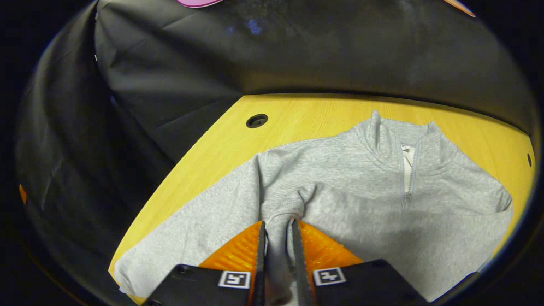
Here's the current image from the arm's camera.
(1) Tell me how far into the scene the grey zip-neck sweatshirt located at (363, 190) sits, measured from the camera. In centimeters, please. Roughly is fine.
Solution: 20 cm
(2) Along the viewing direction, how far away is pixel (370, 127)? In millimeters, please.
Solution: 264 mm
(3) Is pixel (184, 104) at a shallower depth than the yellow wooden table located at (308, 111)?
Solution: nope
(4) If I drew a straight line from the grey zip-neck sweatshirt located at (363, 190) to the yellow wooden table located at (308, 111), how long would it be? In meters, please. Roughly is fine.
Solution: 0.25 m
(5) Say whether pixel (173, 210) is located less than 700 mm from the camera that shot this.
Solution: yep
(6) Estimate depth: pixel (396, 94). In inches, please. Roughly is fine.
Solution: 12 in
